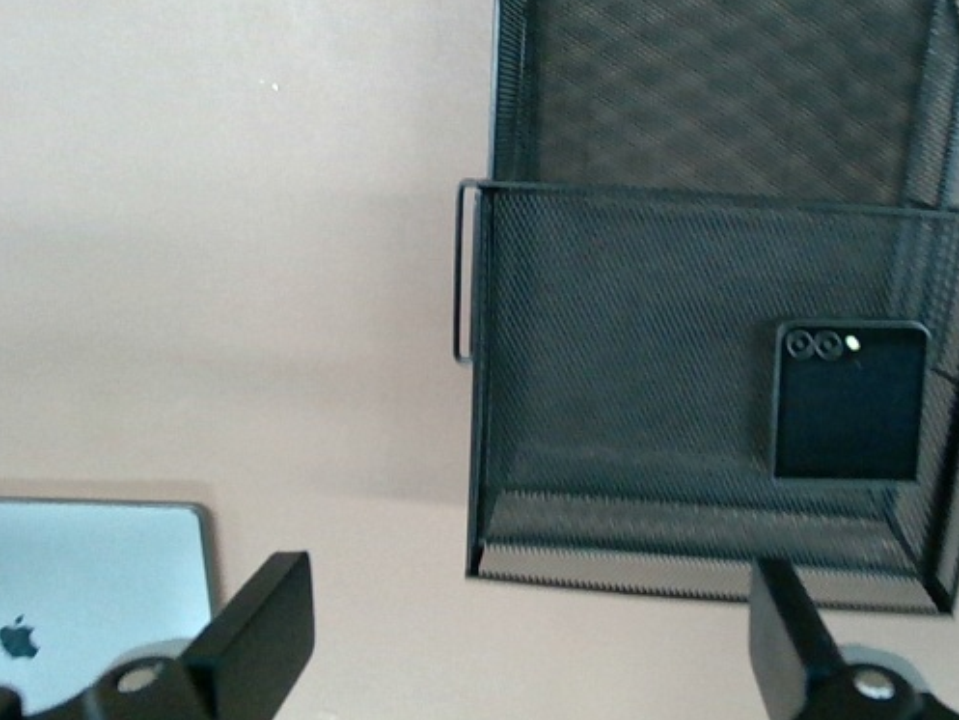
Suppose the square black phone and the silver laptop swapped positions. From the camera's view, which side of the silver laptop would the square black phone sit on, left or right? left
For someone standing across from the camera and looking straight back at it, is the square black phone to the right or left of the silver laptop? left
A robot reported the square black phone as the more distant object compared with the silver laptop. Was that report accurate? no
